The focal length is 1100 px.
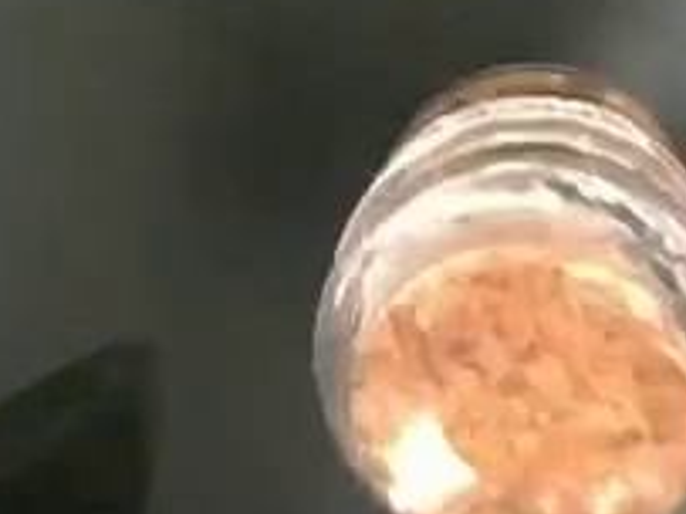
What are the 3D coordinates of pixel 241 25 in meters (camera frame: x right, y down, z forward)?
(-0.013, -0.031, 0.145)

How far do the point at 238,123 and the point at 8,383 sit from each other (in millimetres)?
55

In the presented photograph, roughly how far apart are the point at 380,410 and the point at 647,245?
0.026 m

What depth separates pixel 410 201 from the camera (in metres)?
0.099

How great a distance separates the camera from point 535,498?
0.091m

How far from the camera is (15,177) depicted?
158 millimetres

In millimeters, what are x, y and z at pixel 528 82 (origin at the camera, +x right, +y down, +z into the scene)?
(23, -21, 131)

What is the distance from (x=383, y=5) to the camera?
14.1 cm

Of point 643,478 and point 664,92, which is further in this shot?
point 664,92

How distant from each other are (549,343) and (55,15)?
3.62 inches

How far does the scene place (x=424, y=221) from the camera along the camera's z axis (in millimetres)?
95

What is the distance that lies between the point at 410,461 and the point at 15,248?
8.9cm

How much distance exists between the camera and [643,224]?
0.093 metres

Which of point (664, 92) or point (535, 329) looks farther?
point (664, 92)

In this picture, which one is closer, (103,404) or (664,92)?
(103,404)

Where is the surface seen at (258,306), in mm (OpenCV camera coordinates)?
(-12, 7, 158)

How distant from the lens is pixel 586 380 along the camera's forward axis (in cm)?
8.8

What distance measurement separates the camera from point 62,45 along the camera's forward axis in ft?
0.494

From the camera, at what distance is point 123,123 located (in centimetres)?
15.3
